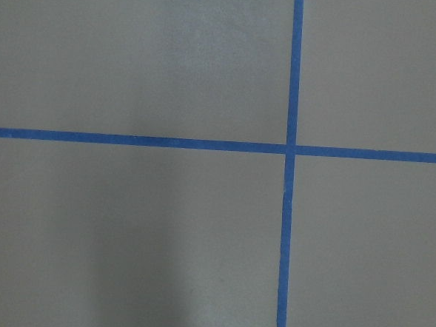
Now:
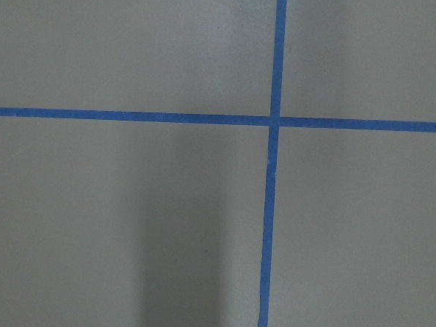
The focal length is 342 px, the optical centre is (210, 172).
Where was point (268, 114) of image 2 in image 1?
[284, 142]
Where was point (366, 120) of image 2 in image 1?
[377, 150]
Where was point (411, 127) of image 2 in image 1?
[419, 157]
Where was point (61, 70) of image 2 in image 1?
[66, 91]
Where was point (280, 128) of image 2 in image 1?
[297, 156]
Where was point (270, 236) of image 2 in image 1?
[287, 263]
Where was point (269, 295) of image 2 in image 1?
[286, 322]
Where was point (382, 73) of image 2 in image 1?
[392, 105]
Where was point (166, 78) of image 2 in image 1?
[181, 103]
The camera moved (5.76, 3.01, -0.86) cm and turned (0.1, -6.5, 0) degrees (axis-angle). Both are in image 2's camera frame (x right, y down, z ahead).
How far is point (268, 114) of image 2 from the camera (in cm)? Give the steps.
Same point in image 1: (284, 142)
Lens distortion: small
Corrected for the turn = (284, 142) rotated by (-0.1, 6.5, 0) degrees = (326, 142)
Shift in x = 326 - 268 = 58 px
Pixels from centre = 326 - 210 = 116 px
Depth = (focal length * move right - pixels from centre * move ahead) / shift = (342 * 5.76 - 116 * (-0.86)) / 58 = (1969.92 - (-99.76)) / 58 = 2069.68 / 58 = 35.7 cm
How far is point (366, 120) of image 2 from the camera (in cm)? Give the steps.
Same point in image 1: (377, 150)
Lens distortion: small
Corrected for the turn = (377, 150) rotated by (-0.1, 6.5, 0) degrees = (428, 149)
Shift in x = 428 - 366 = 62 px
Pixels from centre = 428 - 210 = 218 px
Depth = (focal length * move right - pixels from centre * move ahead) / shift = (342 * 5.76 - 218 * (-0.86)) / 62 = (1969.92 - (-187.48)) / 62 = 2157.4 / 62 = 34.8 cm
